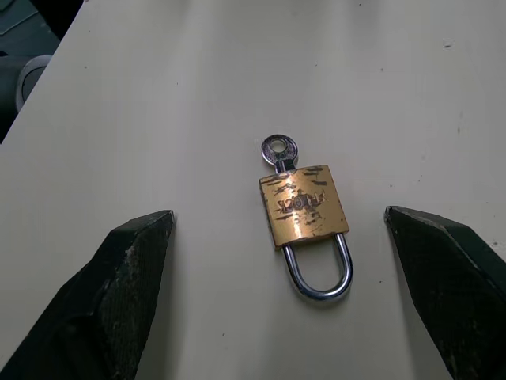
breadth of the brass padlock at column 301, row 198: 2.3 centimeters
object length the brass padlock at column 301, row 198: 5.8 centimeters
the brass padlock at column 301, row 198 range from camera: 9.8 centimeters
